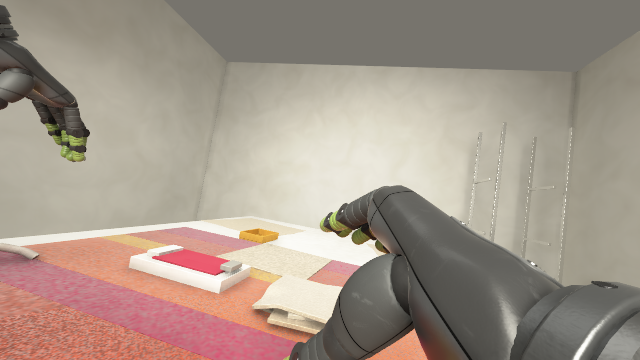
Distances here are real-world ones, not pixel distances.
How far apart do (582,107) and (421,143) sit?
1.625 m

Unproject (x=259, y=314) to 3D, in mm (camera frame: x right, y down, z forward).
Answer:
(-115, 256, 448)

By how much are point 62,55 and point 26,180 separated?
1.010 m

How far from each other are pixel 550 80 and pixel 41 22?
4.816 meters

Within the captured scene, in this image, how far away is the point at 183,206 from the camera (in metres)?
3.280

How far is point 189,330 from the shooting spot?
369 millimetres

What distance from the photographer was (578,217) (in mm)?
2371

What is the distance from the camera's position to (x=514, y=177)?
2699mm

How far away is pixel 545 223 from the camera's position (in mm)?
2589

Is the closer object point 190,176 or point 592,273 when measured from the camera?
point 592,273

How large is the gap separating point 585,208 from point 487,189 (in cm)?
80.1

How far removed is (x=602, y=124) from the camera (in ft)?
7.408

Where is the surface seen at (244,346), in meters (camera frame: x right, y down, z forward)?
(-0.113, 0.249, 0.353)

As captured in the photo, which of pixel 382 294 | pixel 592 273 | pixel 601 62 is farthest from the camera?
pixel 601 62

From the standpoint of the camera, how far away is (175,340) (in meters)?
0.342

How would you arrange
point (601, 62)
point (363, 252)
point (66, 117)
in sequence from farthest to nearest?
point (601, 62) → point (363, 252) → point (66, 117)

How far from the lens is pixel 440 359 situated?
66mm

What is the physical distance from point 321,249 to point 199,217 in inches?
119.15

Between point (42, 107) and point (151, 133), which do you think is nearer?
point (42, 107)

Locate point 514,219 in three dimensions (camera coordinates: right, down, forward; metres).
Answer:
(2.195, 0.446, 2.657)

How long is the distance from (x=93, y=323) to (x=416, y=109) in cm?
328.9

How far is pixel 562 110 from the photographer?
2.664 meters

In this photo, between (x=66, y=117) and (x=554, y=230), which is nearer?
(x=66, y=117)
